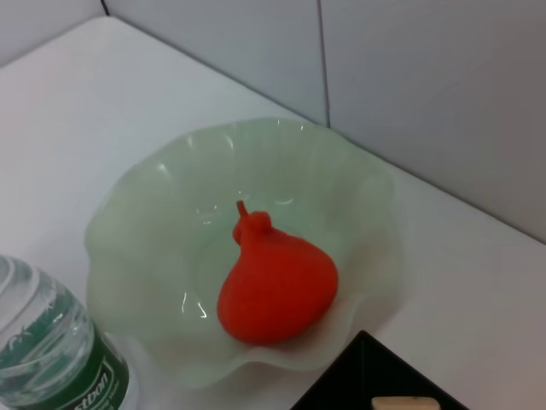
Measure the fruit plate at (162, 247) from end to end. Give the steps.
Physical span ~ 20.9 cm
Opposite edges: (90, 274), (392, 227)
Apparent span = sqrt((392 - 90)**2 + (274 - 227)**2) = 306 px
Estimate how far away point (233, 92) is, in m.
0.541
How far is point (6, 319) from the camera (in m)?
0.226
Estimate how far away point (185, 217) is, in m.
0.408
